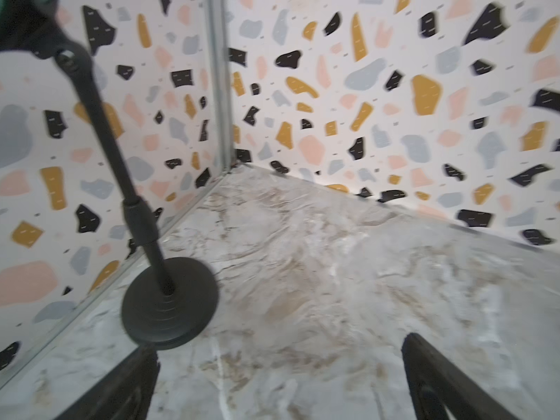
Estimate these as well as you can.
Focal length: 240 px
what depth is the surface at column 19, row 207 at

approximately 25 centimeters

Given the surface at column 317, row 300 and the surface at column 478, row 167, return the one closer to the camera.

the surface at column 317, row 300

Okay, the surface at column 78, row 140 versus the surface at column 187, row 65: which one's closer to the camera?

the surface at column 78, row 140

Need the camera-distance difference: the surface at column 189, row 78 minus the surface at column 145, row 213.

approximately 22 centimeters

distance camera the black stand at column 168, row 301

approximately 27 centimeters

